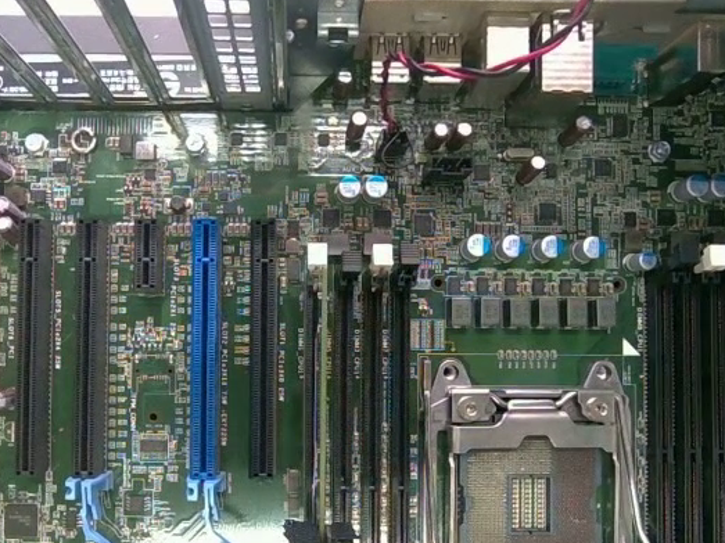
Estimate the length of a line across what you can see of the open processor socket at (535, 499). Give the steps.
Physical size ≈ 7.9 cm
Edge pixels: (421, 498), (638, 500)
Apparent size = sqrt((638 - 421)^2 + (500 - 498)^2) = 217 px
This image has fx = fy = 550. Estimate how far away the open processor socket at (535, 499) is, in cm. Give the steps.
Distance = focal length * physical size / apparent size = 550 * 7.9 / 217 = 20.0 cm
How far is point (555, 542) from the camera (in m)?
0.196
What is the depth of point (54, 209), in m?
0.202
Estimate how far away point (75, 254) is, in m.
0.201
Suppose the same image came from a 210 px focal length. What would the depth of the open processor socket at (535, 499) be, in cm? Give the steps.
Distance = focal length * physical size / apparent size = 210 * 7.9 / 217 = 7.6 cm
